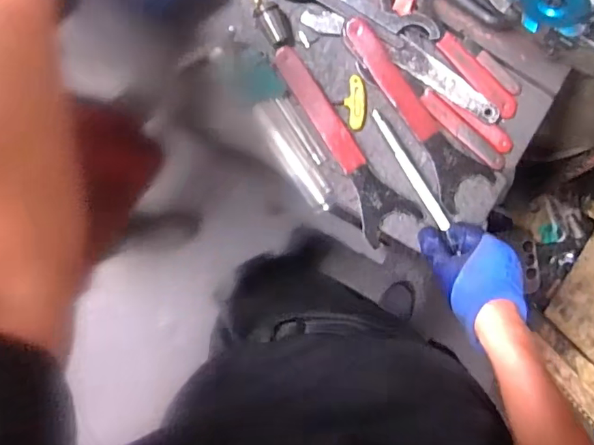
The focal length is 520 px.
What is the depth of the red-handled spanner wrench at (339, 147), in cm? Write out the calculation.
Edge pixels: (283, 46), (389, 217)
Actual size across the line of sight ≈ 22.7 cm
Apparent size = √((389 − 283)² + (217 − 46)²) = 201 px
Depth = focal length × actual size ÷ apparent size = 520 × 22.7 ÷ 201 = 58.7 cm
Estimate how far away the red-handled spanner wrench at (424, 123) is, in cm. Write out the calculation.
Edge pixels: (354, 18), (490, 182)
Actual size across the line of sight ≈ 24.3 cm
Apparent size = √((490 − 354)² + (182 − 18)²) = 213 px
Depth = focal length × actual size ÷ apparent size = 520 × 24.3 ÷ 213 = 59.3 cm
